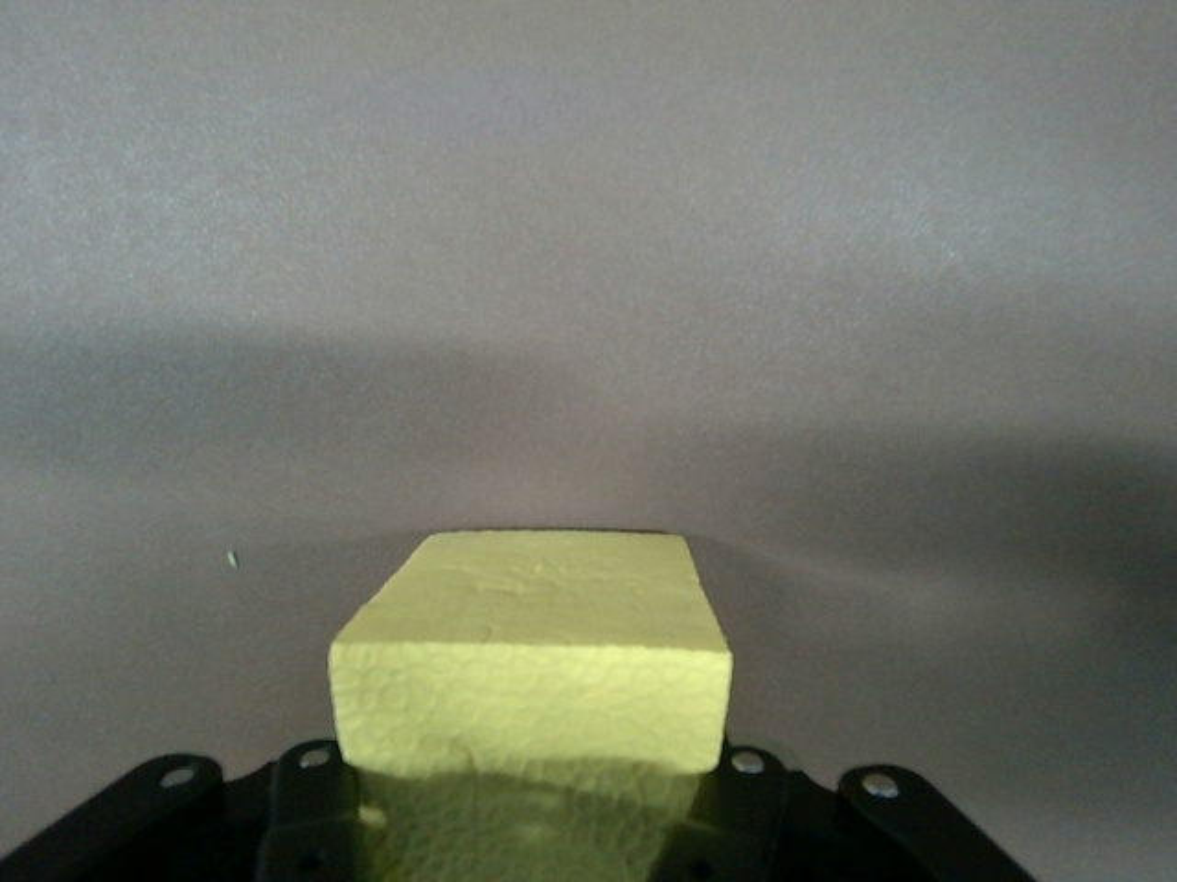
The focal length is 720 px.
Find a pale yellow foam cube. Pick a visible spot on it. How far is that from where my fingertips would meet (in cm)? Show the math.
Where the fingertips would meet: at (549, 718), depth ≈ 16.4 cm
Pale yellow foam cube: at (517, 651), depth ≈ 10.5 cm
Ahead = object depth − fingertip depth = 10.5 − 16.4 = -5.9 cm
Right of the fingertips ≈ -0.1 cm
Down from the fingertips ≈ -3.2 cm
Distance = √(ahead² + right² + down²) = √((-5.9)² + (-0.1)² + (-3.2)²) = 6.7 cm
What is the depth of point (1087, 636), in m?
0.174
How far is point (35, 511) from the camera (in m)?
0.165
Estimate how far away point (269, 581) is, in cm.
16.9
